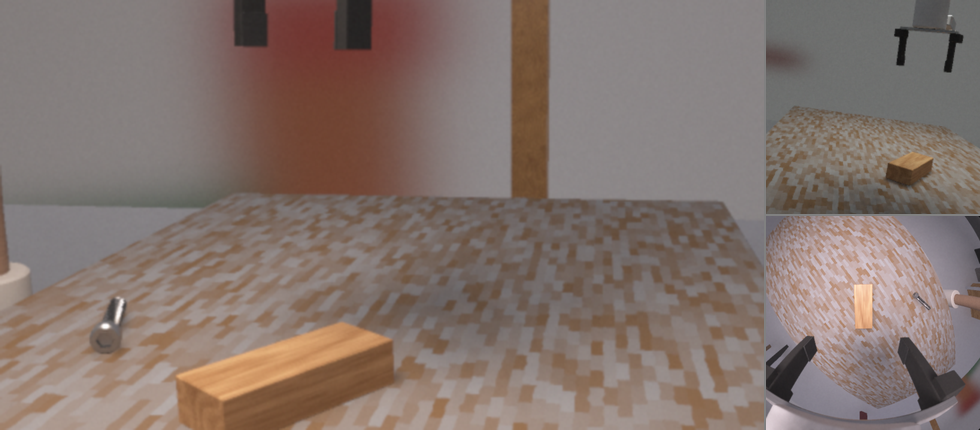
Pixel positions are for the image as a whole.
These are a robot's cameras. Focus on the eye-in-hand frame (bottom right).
How long is a straight line from the fingertips to the bolt?
=> 31.5 cm.
